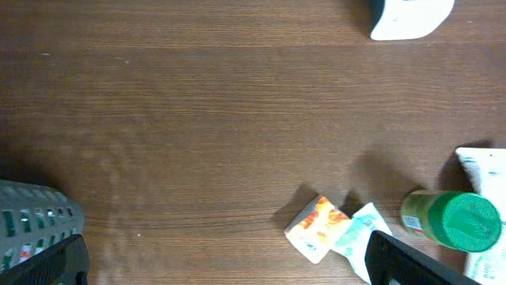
[request] Within the frame, could more equal-width items be lined up side by side to the left of the green round lid than to its right?
[reply] yes
[request] Suppose a robot drags the green round lid a little to the right. Relative to the image, is that away from the centre or toward the centre?
[reply] away from the centre
[request] If someone slid the barcode farther out on the gripper's same side, would it move right or left as seen by the camera?
[reply] right
[request] If the robot grabbed at the view's centre and missed the barcode, on which side of the barcode did that attempt land, right or left?
[reply] left
